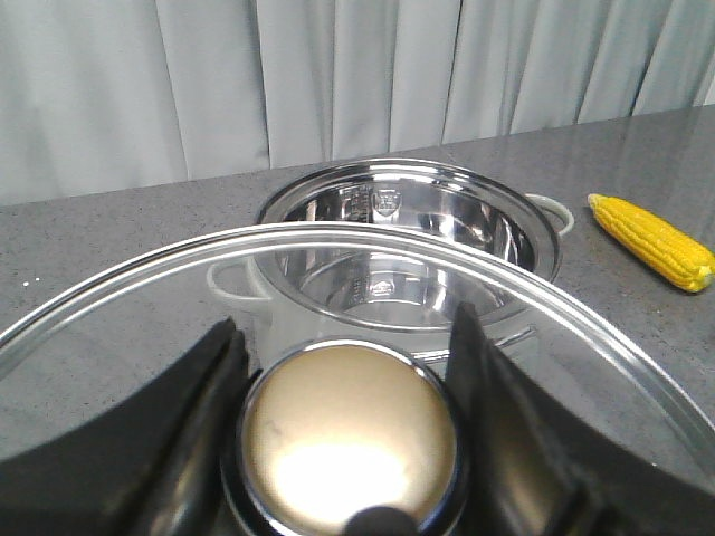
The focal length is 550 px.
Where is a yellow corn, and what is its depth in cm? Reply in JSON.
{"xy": [682, 259], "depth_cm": 55.9}
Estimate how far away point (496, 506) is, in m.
0.087
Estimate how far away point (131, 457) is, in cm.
7.1
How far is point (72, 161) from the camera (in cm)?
69.7
